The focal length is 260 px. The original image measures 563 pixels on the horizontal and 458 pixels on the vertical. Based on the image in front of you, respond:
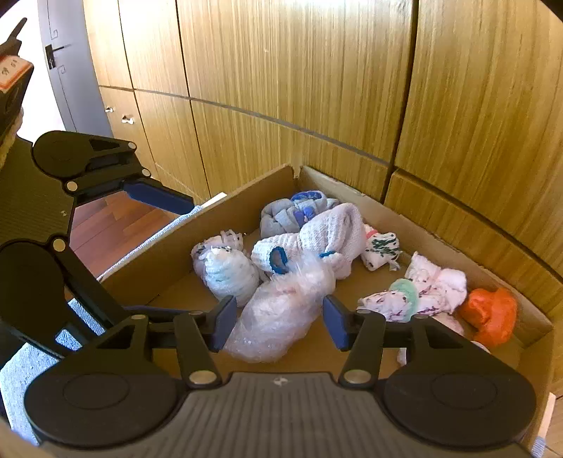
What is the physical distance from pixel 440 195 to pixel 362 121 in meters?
0.086

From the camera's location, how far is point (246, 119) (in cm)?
29.7

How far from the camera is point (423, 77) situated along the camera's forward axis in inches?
5.21

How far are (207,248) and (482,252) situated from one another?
22.4 centimetres

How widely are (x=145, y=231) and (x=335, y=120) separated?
1028 millimetres

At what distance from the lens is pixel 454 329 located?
6.04 inches

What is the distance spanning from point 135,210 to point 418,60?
126.6cm

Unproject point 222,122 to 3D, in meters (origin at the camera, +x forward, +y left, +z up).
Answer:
(0.336, 0.082, 0.165)

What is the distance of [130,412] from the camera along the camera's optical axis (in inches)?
1.48

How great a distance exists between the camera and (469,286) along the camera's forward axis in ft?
0.587

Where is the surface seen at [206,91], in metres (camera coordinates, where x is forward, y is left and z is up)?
(0.318, 0.105, 0.210)

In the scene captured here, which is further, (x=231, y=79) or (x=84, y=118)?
(x=84, y=118)

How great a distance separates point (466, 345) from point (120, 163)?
0.210 meters

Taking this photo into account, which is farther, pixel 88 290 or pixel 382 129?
pixel 382 129

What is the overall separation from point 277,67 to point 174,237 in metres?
0.185

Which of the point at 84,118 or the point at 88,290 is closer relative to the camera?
the point at 88,290

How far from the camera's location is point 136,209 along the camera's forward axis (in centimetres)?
111.9

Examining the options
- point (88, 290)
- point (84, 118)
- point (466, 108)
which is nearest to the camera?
point (88, 290)

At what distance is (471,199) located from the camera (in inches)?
6.10

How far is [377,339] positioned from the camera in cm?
7.8

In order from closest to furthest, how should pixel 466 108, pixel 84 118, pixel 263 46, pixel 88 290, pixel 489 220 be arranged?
pixel 88 290 → pixel 466 108 → pixel 489 220 → pixel 263 46 → pixel 84 118

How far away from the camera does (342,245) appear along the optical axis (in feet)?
0.623

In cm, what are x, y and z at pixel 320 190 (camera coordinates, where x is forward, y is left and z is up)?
(26.3, -4.0, 5.1)
